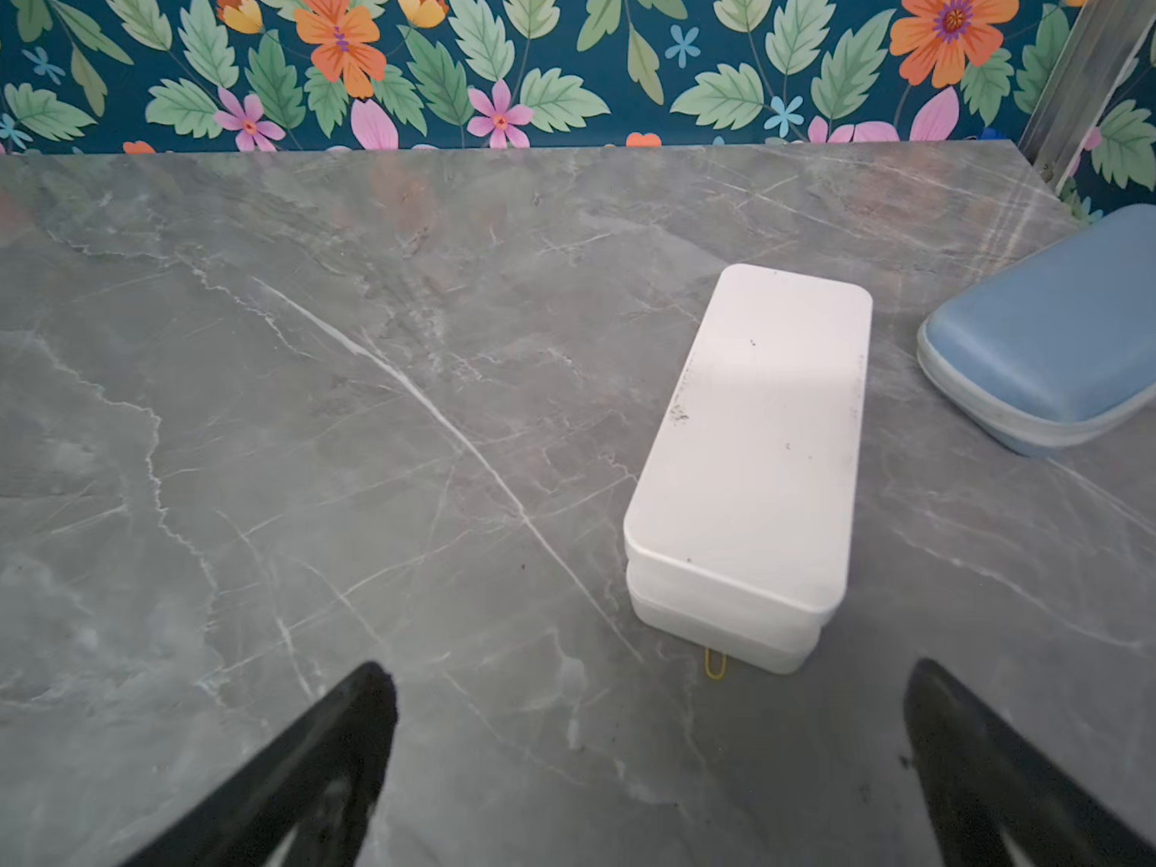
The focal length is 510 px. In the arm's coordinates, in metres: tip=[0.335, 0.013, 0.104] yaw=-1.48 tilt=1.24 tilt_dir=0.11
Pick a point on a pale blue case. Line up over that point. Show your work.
Pale blue case: at (1115, 311)
Where the gripper would land: (651, 782)
Error right in the picture ≈ 0.215 m
Error up in the picture ≈ 0.152 m
Picture right, in the arm's axes = (cos(yaw), sin(yaw)) = (cos(-1.48), sin(-1.48)) = (0.091, -0.996)
Picture up, in the arm's axes = (-sin(yaw), cos(yaw)) = (0.996, 0.091)
Move = error right · picture right + error up · picture up = 0.215 · (0.091, -0.996) + 0.152 · (0.996, 0.091) = (0.171, -0.200) m
New position = tip + move = (0.335, 0.013) + (0.171, -0.200) = (0.506, -0.187) m
Length of the move = √(0.171² + (-0.200)²) = 0.263 m
Lined up before the move (within 0.02 m)? 0.263 ≥ 0.02, so no
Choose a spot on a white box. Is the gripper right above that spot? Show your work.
White box: at (739, 521)
Where the gripper would land: (651, 782)
Error right in the picture ≈ 0.031 m
Error up in the picture ≈ 0.051 m
Picture right, in the arm's axes = (cos(yaw), sin(yaw)) = (cos(-1.48), sin(-1.48)) = (0.091, -0.996)
Picture up, in the arm's axes = (-sin(yaw), cos(yaw)) = (0.996, 0.091)
Move = error right · picture right + error up · picture up = 0.031 · (0.091, -0.996) + 0.051 · (0.996, 0.091) = (0.054, -0.026) m
New position = tip + move = (0.335, 0.013) + (0.054, -0.026) = (0.389, -0.013) m
Length of the move = √(0.054² + (-0.026)²) = 0.060 m
Lined up (within 0.02 m)? 0.060 ≥ 0.02, so no
